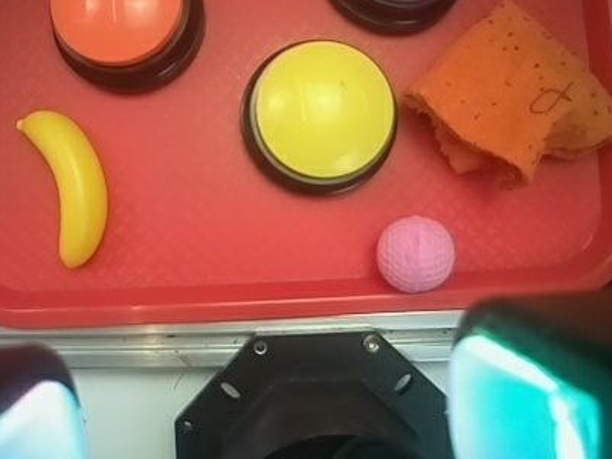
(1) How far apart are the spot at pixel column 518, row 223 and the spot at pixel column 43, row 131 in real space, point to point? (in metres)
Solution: 0.269 meters
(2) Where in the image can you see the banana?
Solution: column 74, row 186
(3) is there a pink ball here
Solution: yes
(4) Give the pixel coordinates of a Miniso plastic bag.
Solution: no Miniso plastic bag in view
